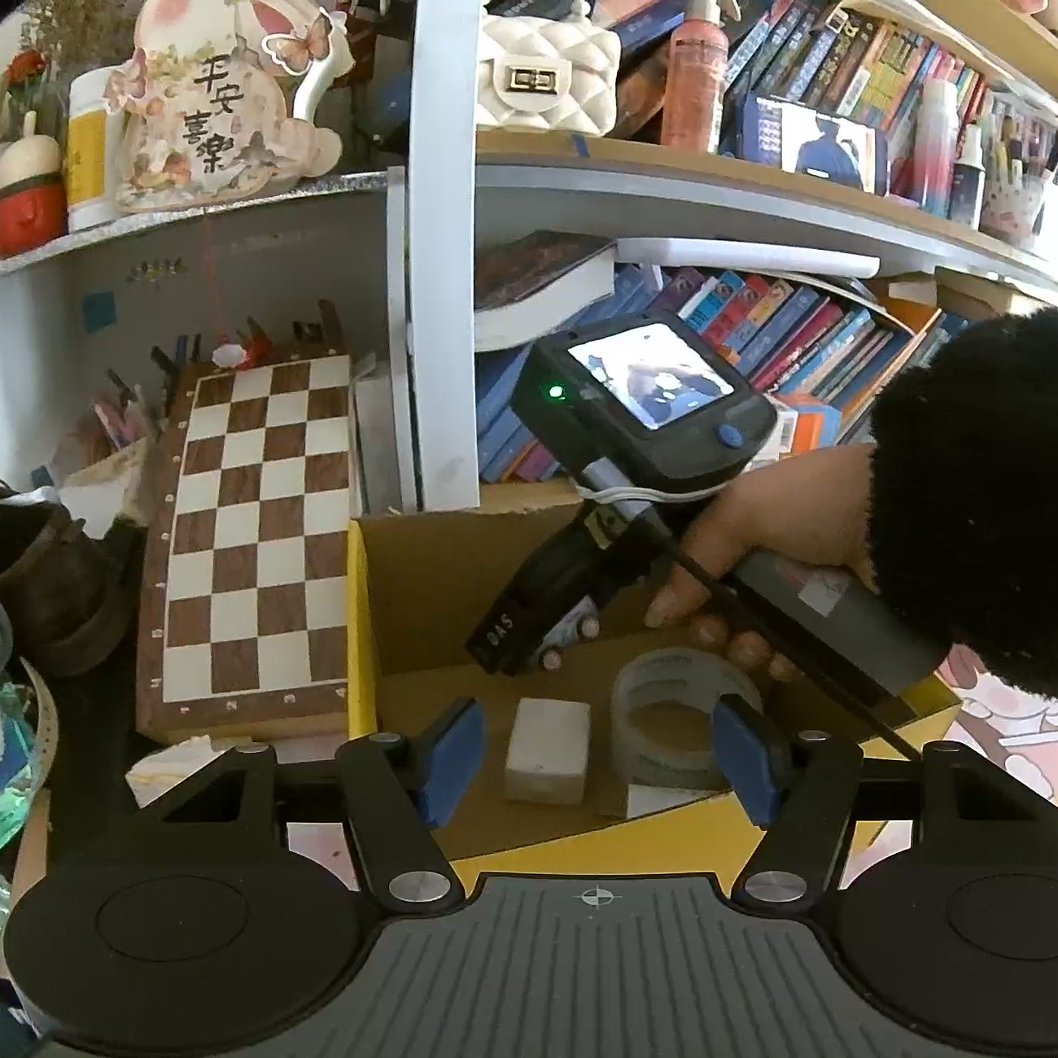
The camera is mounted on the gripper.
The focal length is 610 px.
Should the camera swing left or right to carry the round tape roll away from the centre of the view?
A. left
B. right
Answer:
A
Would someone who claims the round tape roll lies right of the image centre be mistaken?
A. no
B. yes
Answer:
A
